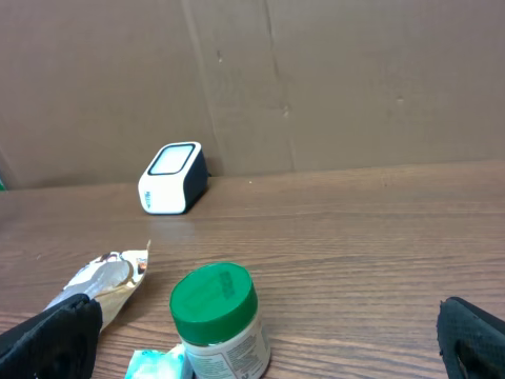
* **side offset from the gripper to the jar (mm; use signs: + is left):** 47
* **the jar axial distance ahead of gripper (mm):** 127
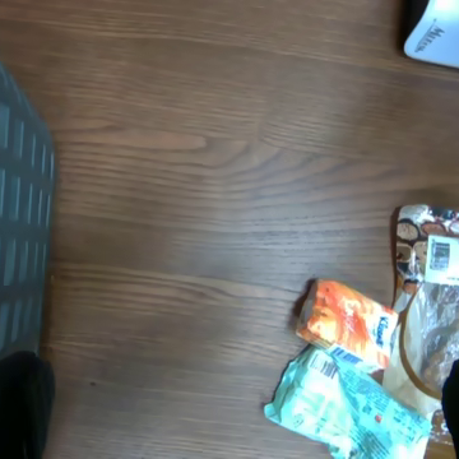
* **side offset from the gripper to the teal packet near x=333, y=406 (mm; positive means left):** -72
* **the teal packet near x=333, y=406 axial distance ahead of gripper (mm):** 168
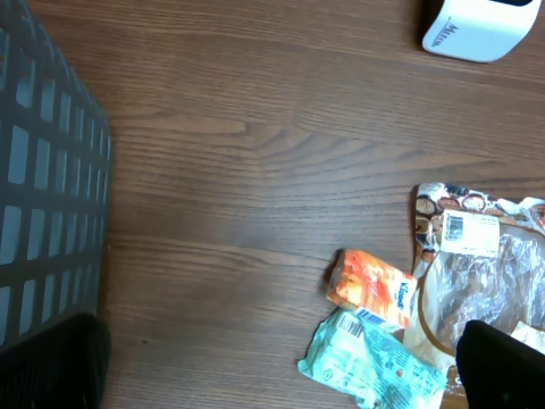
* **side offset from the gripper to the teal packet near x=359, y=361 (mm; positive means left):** -72
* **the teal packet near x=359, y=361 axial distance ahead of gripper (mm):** 168
